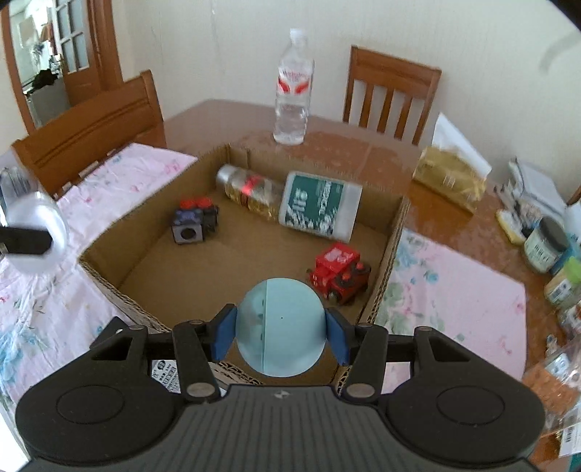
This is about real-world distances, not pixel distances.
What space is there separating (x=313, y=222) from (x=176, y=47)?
1.62 meters

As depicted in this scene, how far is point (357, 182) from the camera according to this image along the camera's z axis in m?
0.29

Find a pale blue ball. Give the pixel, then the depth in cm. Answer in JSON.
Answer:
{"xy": [280, 332], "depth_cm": 12.2}

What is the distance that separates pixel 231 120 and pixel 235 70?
92.2 cm

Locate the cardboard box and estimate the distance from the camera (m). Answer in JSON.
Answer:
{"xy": [108, 269], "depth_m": 0.241}

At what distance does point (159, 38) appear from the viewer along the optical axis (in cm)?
116.1

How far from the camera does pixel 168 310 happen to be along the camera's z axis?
0.25 metres

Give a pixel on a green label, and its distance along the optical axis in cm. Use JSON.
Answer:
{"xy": [321, 212], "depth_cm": 28.4}

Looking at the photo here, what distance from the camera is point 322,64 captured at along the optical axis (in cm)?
100.4

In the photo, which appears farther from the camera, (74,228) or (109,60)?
(109,60)

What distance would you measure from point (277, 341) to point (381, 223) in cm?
24.6

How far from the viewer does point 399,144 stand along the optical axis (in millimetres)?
523

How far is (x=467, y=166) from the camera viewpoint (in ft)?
1.19

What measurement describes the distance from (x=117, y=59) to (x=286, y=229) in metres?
2.00

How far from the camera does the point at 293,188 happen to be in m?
0.29

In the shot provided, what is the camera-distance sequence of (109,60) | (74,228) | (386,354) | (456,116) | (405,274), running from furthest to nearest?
(109,60) → (456,116) → (74,228) → (405,274) → (386,354)

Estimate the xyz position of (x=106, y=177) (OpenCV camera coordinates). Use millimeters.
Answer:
(-321, -133, 410)

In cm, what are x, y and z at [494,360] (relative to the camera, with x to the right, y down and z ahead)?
(24.7, 12.8, 21.9)

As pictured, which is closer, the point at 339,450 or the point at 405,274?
the point at 339,450

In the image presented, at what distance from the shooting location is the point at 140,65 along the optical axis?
1355mm

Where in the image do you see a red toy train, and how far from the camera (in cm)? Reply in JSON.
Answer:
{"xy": [339, 272], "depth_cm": 24.1}

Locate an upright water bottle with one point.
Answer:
[292, 91]
